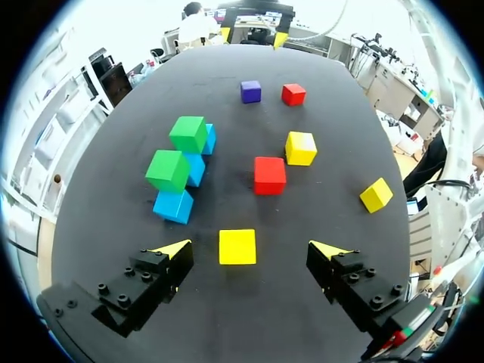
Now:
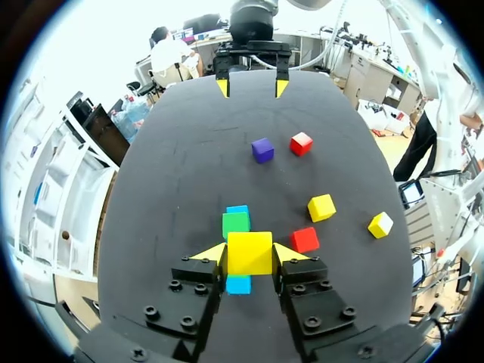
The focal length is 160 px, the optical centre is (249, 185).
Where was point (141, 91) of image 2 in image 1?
[164, 59]
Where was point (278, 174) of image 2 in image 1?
[261, 114]
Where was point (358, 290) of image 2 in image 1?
hidden
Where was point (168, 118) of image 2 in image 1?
[175, 68]
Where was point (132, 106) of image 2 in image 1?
[151, 70]
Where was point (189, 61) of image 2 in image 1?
[216, 39]
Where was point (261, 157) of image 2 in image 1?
[246, 96]
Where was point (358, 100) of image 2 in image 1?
[376, 110]
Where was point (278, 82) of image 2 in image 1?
[277, 33]
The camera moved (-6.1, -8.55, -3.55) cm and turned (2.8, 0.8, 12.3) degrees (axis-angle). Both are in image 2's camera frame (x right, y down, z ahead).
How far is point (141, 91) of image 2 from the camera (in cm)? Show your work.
Same point in image 1: (164, 59)
Lens distortion: too large to triangulate
Depth by eye ≈ 152.2 cm
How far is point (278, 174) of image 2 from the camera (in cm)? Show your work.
Same point in image 1: (261, 114)
Lens distortion: too large to triangulate
Depth by eye ≈ 28.5 cm
